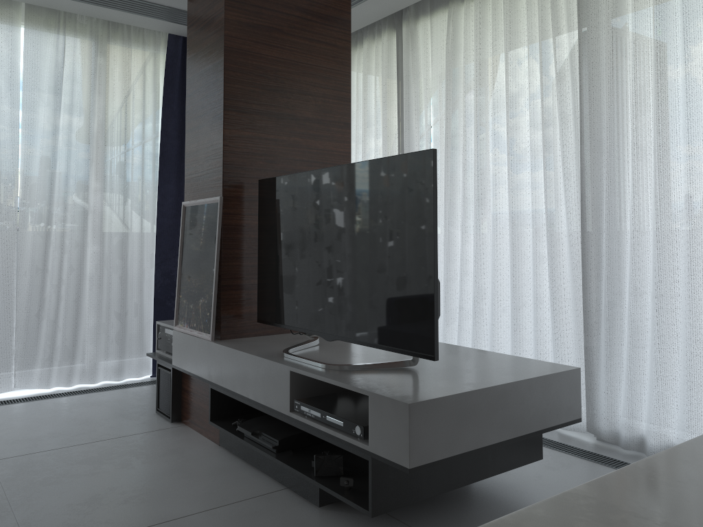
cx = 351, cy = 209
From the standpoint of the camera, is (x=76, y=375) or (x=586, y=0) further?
(x=76, y=375)

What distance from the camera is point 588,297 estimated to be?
3007 mm

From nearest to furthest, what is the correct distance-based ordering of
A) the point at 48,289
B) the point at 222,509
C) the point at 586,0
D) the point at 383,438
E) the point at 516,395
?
1. the point at 383,438
2. the point at 516,395
3. the point at 222,509
4. the point at 586,0
5. the point at 48,289

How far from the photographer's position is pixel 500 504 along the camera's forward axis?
7.45 feet

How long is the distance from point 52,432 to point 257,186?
165cm

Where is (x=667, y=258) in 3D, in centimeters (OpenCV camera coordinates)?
(140, 22, 269)

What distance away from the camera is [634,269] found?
2811mm

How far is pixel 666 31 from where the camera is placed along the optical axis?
2.72 m

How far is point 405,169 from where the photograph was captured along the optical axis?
7.00 ft

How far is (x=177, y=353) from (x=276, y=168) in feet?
3.69

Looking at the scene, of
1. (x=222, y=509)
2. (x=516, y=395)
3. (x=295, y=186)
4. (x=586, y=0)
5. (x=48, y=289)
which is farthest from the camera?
(x=48, y=289)

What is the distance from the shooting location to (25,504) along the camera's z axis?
2.27 metres

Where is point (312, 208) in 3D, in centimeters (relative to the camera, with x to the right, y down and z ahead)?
(-17, 0, 261)

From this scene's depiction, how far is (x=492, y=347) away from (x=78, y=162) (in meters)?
3.02

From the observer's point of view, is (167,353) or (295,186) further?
(167,353)

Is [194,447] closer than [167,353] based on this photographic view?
Yes

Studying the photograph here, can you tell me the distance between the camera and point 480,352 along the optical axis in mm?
2623

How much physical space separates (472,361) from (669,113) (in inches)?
56.3

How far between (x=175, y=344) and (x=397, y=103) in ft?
7.11

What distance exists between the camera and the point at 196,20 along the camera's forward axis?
3335 mm

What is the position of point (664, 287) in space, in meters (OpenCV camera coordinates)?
(1.39, 0.35, 2.69)

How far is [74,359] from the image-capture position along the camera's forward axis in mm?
4084

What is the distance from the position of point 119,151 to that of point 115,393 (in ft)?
5.46
